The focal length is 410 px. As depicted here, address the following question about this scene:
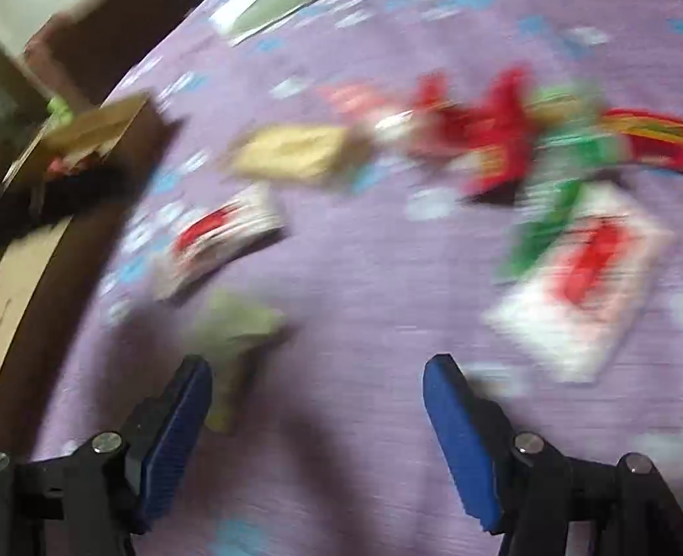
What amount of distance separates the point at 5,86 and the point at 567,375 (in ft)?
12.082

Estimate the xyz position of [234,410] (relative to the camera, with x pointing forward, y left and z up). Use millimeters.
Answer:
(155, 43, -55)

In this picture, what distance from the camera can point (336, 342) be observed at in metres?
0.155

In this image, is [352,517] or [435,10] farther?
[435,10]

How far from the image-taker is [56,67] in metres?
0.952

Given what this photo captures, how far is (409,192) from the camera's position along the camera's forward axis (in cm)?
17.9

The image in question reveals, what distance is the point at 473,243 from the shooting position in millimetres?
155

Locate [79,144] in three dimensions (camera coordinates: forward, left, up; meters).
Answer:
(0.350, 0.280, 0.141)

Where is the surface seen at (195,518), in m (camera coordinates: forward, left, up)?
(0.134, 0.057, -0.098)

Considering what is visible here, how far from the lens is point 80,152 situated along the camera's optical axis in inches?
14.07

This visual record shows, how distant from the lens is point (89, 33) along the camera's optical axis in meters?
1.005

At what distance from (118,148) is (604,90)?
322mm

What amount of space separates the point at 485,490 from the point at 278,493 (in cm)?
8.6

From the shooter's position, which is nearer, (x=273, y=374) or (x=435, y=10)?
(x=273, y=374)

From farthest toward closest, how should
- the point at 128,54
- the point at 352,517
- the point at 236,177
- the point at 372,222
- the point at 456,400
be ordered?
the point at 128,54 > the point at 236,177 > the point at 372,222 > the point at 352,517 > the point at 456,400

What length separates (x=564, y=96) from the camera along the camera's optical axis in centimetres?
14.6

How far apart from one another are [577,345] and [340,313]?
3.57 inches

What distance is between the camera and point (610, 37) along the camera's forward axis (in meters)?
0.179

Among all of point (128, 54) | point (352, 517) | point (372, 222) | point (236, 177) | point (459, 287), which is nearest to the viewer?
point (352, 517)

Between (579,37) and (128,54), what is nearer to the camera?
(579,37)

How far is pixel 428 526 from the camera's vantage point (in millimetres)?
109

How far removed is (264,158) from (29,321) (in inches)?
7.13

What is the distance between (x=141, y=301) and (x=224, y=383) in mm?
85
